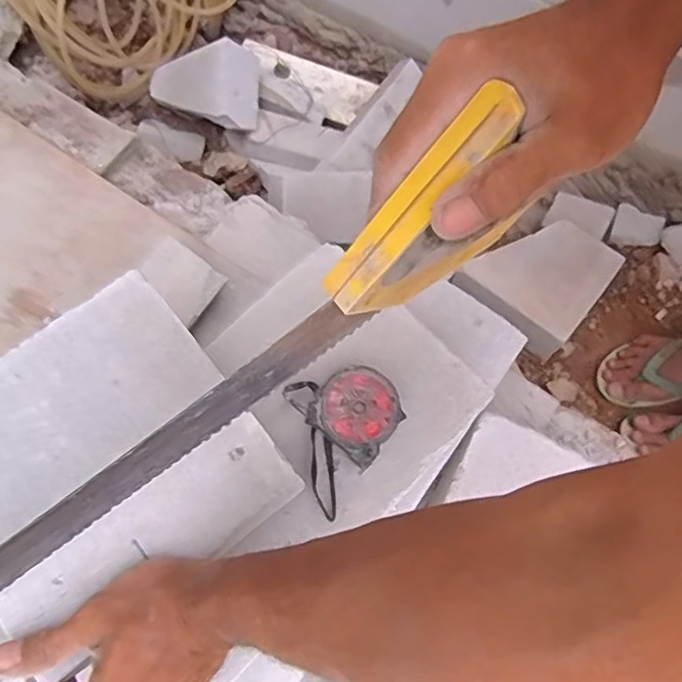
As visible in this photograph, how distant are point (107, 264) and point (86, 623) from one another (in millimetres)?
429

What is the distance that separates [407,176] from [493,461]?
39.1cm

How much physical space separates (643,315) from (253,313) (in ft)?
2.330

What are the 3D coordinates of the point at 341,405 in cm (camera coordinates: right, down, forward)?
(0.0, 4.8, 46.9)

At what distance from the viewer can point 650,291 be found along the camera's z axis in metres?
0.984

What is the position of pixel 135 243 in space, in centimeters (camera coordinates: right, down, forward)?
(-22.9, -10.9, 69.7)

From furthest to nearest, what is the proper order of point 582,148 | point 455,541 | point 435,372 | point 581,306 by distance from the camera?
point 581,306, point 435,372, point 582,148, point 455,541

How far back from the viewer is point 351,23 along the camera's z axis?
108.2 centimetres

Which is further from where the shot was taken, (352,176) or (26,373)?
(352,176)

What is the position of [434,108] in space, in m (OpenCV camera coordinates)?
(0.039, -0.097, 0.261)

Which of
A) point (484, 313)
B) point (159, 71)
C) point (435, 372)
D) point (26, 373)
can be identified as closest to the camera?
point (26, 373)

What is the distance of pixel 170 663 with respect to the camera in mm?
353

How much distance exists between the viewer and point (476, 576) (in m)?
0.207

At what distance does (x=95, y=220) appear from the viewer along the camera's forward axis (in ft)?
2.256

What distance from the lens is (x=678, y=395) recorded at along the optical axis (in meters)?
0.898

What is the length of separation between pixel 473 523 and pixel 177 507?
0.237m

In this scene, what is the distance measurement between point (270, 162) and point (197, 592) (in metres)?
0.754

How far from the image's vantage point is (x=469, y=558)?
0.216 m

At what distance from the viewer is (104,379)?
0.427 meters

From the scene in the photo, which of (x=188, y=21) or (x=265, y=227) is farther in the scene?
(x=188, y=21)

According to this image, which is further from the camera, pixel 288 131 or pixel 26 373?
pixel 288 131

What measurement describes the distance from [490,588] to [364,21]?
1.068 meters

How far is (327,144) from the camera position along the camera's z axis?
3.279 ft
